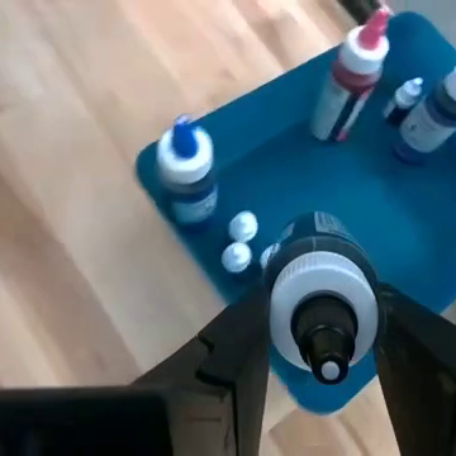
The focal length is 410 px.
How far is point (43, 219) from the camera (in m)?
0.29
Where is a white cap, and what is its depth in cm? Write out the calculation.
Pixel: (242, 229)
Opposite edges: (229, 234), (256, 220)
Size in pixels = sqrt((256 - 229)**2 + (234 - 220)**2) = 30 px
True size ~ 2.0 cm
Distance from the camera = focal length * true size / size in pixels = 410 * 2.0 / 30 = 27.3 cm
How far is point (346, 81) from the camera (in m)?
0.27
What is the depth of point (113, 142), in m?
0.31
